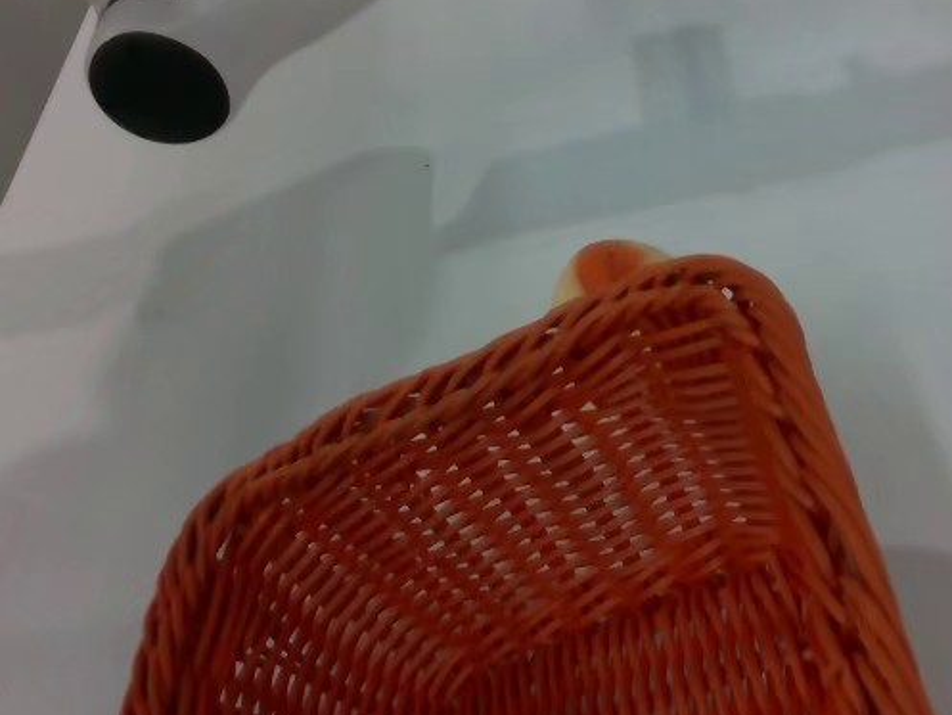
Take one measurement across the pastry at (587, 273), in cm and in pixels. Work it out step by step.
Actual span: about 3.8 cm
Endpoints: (555, 291), (643, 243)
Apparent span = sqrt((643 - 555)^2 + (291 - 243)^2) = 100 px
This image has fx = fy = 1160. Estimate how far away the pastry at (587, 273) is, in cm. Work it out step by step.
Depth = focal length * actual span / apparent span = 1160 * 3.8 / 100 = 44.1 cm
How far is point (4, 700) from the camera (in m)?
0.39
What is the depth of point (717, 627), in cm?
34.6
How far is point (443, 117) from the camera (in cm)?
57.3
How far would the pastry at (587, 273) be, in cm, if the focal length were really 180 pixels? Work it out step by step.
Depth = focal length * actual span / apparent span = 180 * 3.8 / 100 = 6.8 cm
